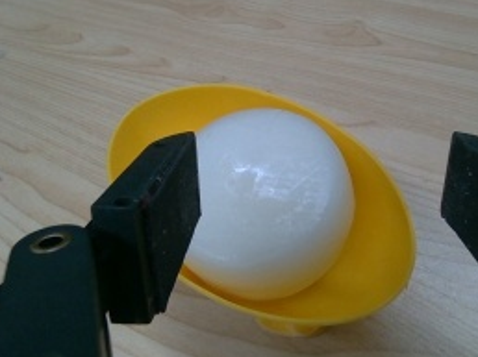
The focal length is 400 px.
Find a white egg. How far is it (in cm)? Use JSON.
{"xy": [276, 193], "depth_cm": 13.0}
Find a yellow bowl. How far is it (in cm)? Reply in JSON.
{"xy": [365, 278], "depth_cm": 12.8}
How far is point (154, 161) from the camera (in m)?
0.08
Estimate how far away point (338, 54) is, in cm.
25.4
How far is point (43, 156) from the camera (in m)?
0.24
